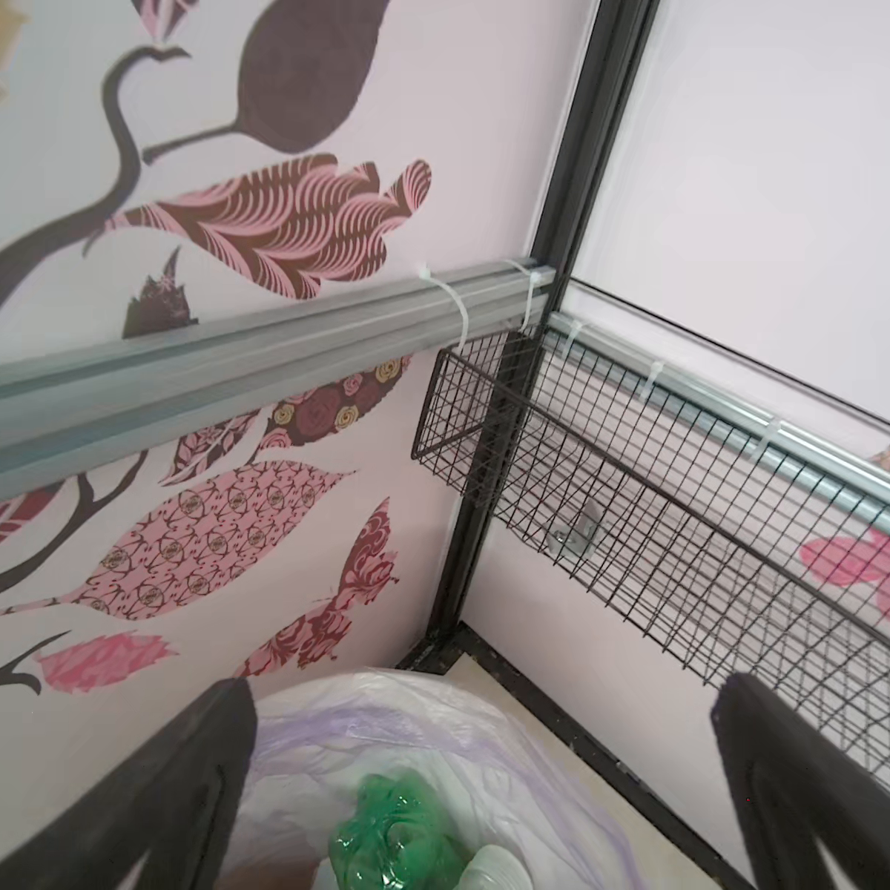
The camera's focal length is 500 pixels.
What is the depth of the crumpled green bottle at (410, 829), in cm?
29.9
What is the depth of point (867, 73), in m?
0.295
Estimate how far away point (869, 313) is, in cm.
33.1
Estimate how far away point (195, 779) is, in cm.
7.9
